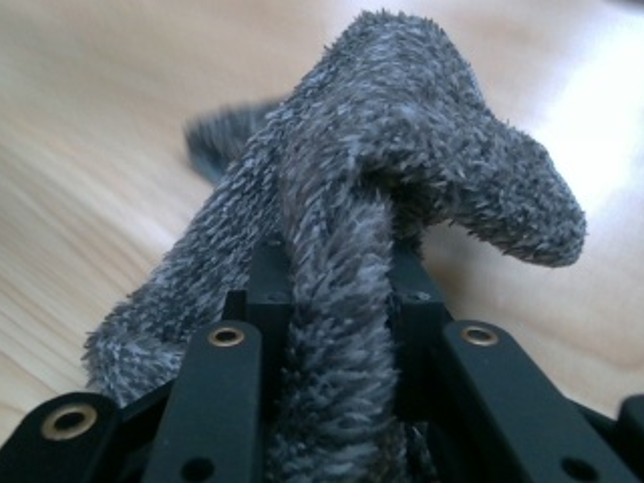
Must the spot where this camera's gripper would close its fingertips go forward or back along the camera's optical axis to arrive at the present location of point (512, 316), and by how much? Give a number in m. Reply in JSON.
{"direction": "forward", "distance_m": 0.029}

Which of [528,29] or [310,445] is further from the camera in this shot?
[528,29]

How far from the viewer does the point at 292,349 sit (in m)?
0.075

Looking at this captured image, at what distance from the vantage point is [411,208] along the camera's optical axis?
0.093 m

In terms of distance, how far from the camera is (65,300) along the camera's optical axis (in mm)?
129

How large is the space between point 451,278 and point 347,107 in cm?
8.2

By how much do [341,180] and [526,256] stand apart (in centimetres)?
5.1

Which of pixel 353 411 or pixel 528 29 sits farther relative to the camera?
pixel 528 29

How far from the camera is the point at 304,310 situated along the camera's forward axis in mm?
76

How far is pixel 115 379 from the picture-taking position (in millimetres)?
82

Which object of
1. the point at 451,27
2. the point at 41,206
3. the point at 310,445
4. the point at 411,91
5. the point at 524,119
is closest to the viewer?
the point at 310,445

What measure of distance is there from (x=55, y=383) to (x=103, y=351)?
0.153 feet

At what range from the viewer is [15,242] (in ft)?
0.458

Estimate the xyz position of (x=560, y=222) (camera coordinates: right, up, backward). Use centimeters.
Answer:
(5.2, 0.4, -10.0)

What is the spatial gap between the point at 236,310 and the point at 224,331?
1.1cm

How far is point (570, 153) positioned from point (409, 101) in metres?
0.133

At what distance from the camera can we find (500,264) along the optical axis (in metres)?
0.153

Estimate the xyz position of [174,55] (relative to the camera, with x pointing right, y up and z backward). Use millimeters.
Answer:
(-72, 90, -207)

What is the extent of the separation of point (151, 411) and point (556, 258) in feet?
0.297

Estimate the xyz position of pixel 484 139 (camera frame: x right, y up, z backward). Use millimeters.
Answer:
(33, 21, -93)

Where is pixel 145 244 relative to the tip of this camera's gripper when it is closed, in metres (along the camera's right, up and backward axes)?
(-0.060, 0.005, -0.031)

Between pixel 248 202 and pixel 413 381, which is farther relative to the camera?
pixel 248 202

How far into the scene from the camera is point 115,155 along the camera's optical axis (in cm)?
16.6

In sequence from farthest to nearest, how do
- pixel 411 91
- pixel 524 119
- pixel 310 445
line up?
pixel 524 119 > pixel 411 91 > pixel 310 445

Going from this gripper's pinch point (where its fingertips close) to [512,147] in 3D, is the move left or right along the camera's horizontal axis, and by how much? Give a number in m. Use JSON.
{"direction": "right", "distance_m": 0.040}

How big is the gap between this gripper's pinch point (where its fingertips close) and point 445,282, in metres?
0.053

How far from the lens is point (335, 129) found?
84mm
